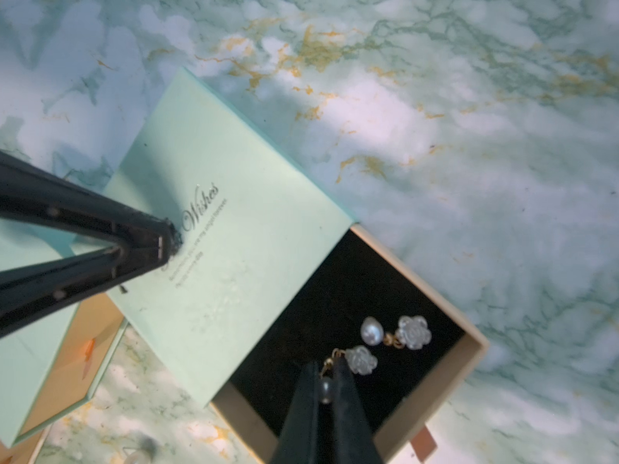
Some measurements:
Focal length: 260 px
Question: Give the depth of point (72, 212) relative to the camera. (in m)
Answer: approximately 0.080 meters

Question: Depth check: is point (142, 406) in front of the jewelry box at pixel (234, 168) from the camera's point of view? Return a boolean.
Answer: false

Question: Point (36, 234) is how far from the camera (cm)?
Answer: approximately 12.0 centimeters

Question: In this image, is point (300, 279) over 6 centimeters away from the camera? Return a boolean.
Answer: true

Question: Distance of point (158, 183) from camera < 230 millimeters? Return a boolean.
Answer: true

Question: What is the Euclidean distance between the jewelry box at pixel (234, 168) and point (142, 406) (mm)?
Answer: approximately 146 millimeters

